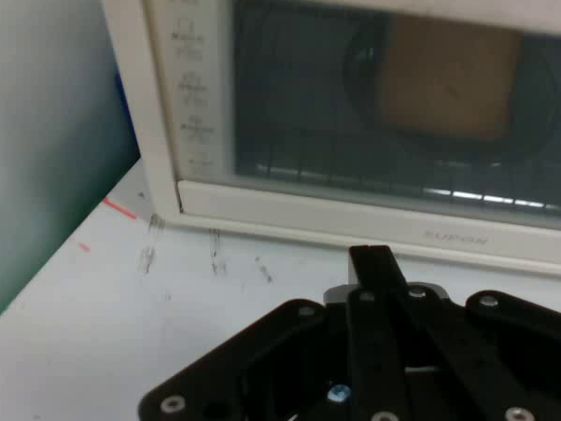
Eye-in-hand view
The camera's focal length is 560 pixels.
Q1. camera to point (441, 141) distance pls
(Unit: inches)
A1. Approximately 13.4 inches

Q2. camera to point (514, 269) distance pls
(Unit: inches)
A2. Approximately 16.6 inches

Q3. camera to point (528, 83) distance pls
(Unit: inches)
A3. Approximately 11.8 inches

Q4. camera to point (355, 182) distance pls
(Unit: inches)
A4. Approximately 14.9 inches

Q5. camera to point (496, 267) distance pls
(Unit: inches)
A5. Approximately 17.5 inches

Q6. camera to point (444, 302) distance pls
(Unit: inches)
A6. Approximately 5.7 inches

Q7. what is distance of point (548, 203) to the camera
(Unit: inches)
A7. Approximately 14.7 inches

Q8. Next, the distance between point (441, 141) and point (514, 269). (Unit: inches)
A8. Approximately 5.5 inches

